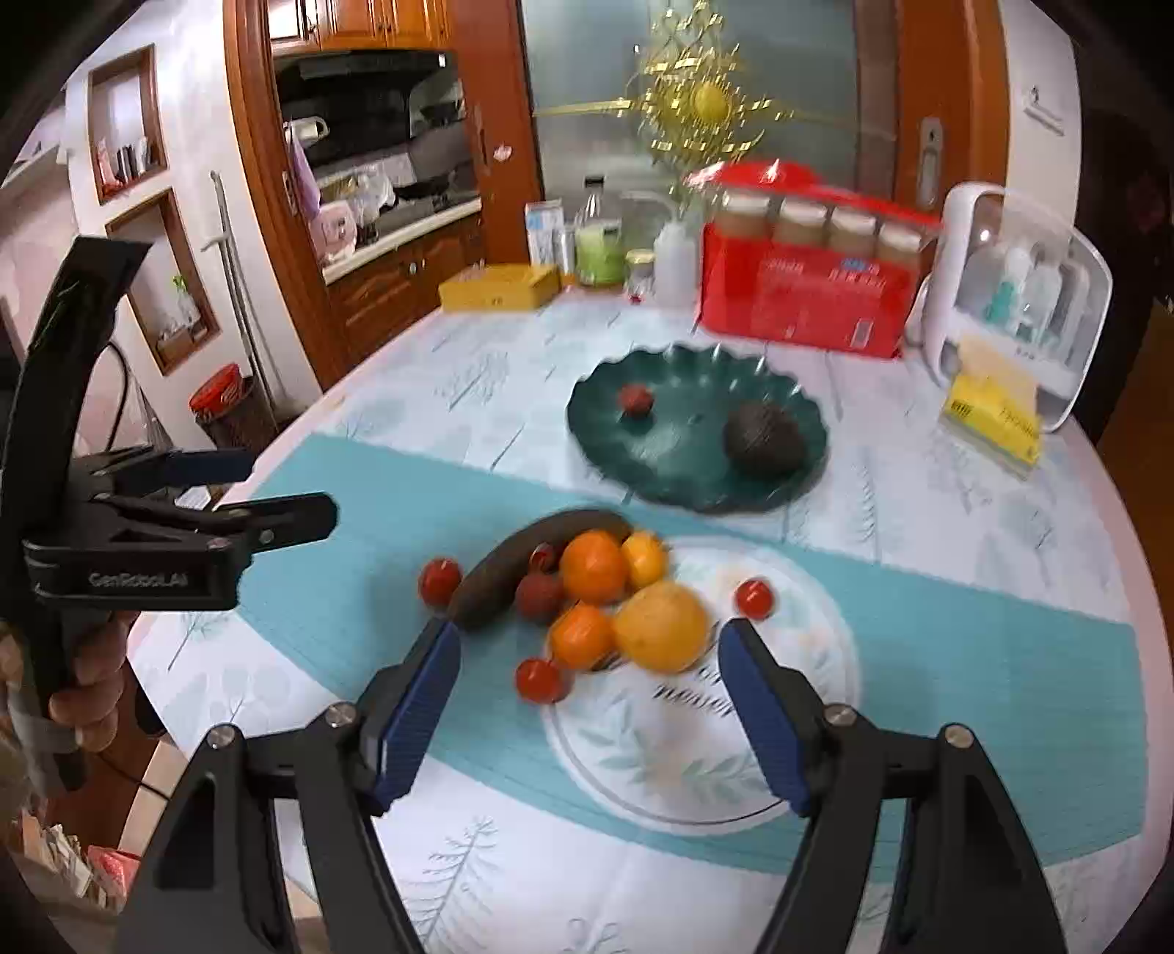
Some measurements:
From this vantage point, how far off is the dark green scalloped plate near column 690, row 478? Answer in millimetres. It's 363 millimetres away.
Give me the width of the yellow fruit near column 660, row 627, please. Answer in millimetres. Looks like 54 millimetres.
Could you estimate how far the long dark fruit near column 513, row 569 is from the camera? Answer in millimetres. I'd say 286 millimetres.
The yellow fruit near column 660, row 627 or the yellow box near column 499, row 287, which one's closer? The yellow fruit sits closer.
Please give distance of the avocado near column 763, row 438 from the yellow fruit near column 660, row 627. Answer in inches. Close to 7.0 inches.
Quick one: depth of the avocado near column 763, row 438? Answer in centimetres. It's roughly 32.4 centimetres from the lens.
